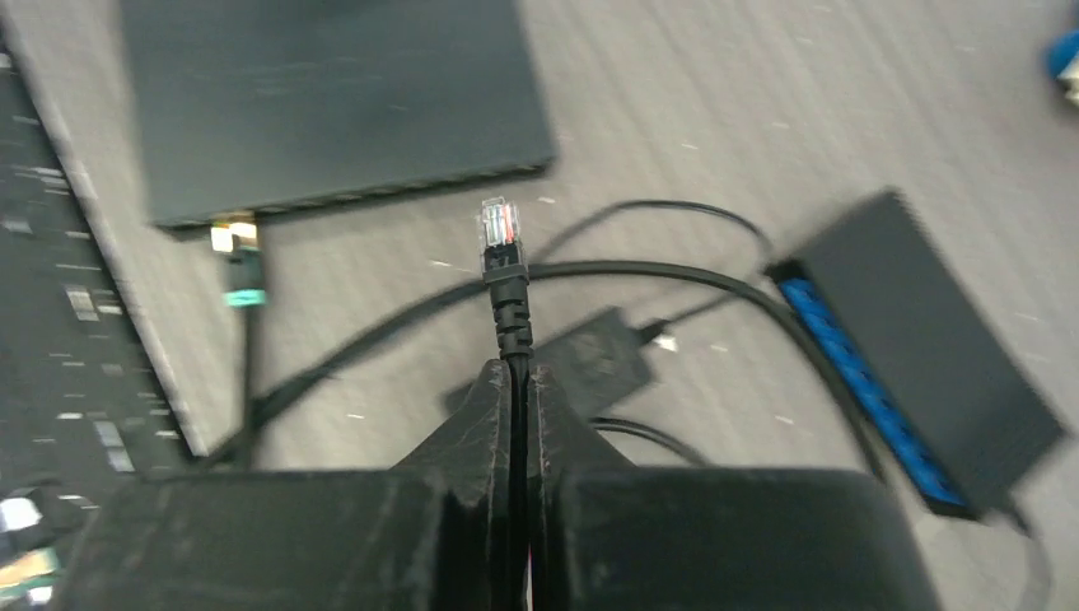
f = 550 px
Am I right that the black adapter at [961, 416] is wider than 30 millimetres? yes
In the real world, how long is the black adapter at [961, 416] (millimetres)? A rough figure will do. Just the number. 136
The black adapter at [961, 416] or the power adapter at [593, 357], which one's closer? power adapter
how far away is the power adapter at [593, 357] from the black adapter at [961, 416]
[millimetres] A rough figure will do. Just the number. 173
